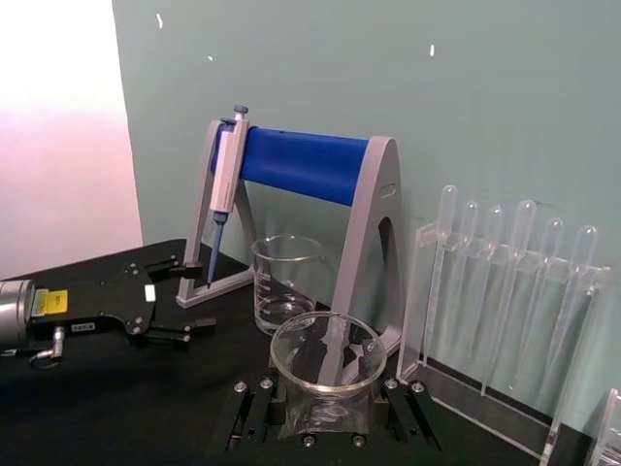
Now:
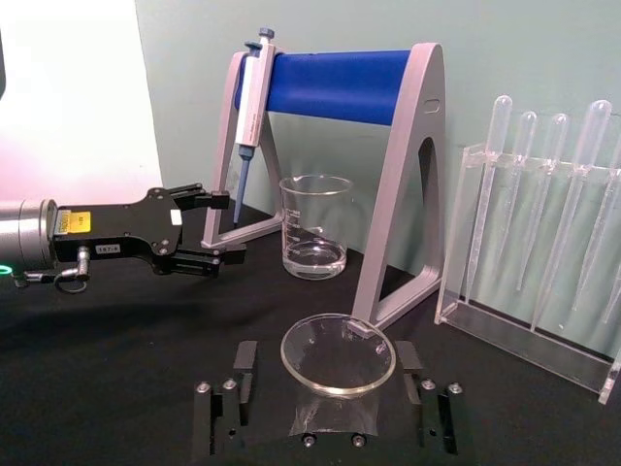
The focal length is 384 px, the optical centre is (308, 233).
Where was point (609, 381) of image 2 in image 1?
[548, 446]
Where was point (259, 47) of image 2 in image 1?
[234, 122]
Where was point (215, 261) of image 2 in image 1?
[186, 338]
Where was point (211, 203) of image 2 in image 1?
[184, 274]
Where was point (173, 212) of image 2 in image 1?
[147, 287]
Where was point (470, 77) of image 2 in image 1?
[424, 159]
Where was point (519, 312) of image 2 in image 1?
[473, 373]
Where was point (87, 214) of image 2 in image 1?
[64, 292]
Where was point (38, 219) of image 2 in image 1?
[16, 303]
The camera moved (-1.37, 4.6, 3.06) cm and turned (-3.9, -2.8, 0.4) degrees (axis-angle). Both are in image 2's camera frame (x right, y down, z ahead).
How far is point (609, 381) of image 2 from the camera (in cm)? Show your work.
Same point in image 1: (548, 446)
Lens distortion: small
Without the rotation = (548, 446) rotated by (3.9, 2.8, -0.4) degrees = (567, 417)
Disparity in x = 567 − 609 = -42 px
Pixels from centre = 567 − 308 = 259 px
Depth = (focal length × move right − pixels from centre × move ahead) ÷ disparity = (384 × (-1.37) − 259 × 3.06) ÷ (-42) = (-526.08 − 792.54) ÷ (-42) = -1318.62 ÷ (-42) = 31.4 cm
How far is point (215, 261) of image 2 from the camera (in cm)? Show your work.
Same point in image 1: (186, 338)
Lens distortion: small
Without the rotation = (186, 338) rotated by (3.9, 2.8, -0.4) degrees = (209, 310)
Disparity in y = 310 − 261 = 49 px
Pixels from centre = 310 − 233 = 77 px
Depth = (focal length × move down − pixels from centre × move ahead) ÷ disparity = (384 × 4.6 − 77 × 3.06) ÷ 49 = (1766.4 − 235.62) ÷ 49 = 1530.78 ÷ 49 = 31.2 cm
